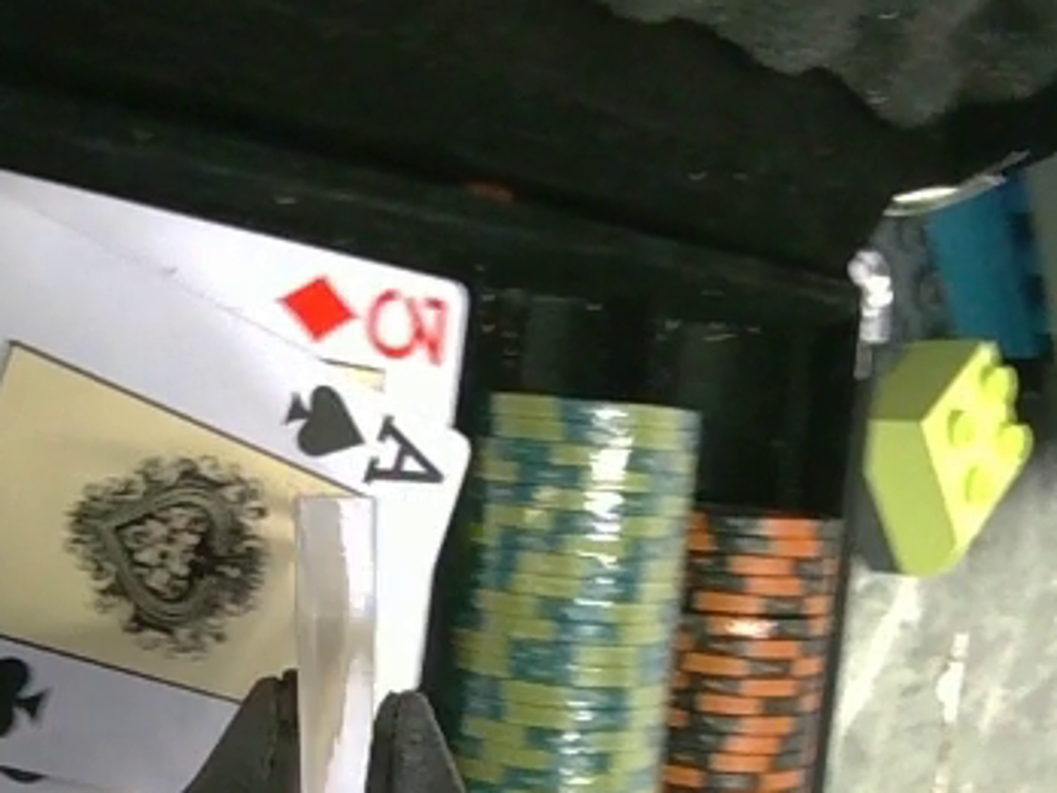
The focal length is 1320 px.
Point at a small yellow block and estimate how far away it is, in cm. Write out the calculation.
Pixel: (952, 442)
Endpoints: (916, 344), (972, 540)
Size in the image = sqrt((972 - 916)^2 + (540 - 344)^2) = 204 px
Actual size: about 4.7 cm
Distance = focal length * actual size / size in the image = 1320 * 4.7 / 204 = 30.4 cm
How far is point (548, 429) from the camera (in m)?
0.196
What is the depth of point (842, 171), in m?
0.227
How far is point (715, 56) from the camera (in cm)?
20.1
